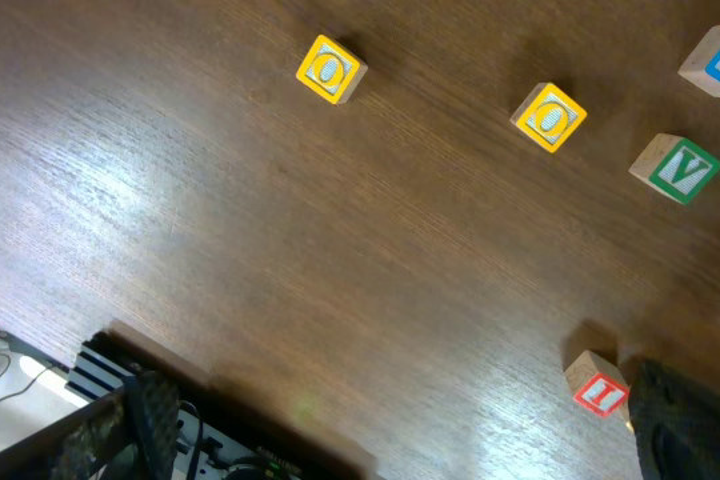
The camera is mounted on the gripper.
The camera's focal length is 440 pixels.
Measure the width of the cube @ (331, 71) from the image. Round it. 3 centimetres
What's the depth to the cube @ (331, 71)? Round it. 26 centimetres
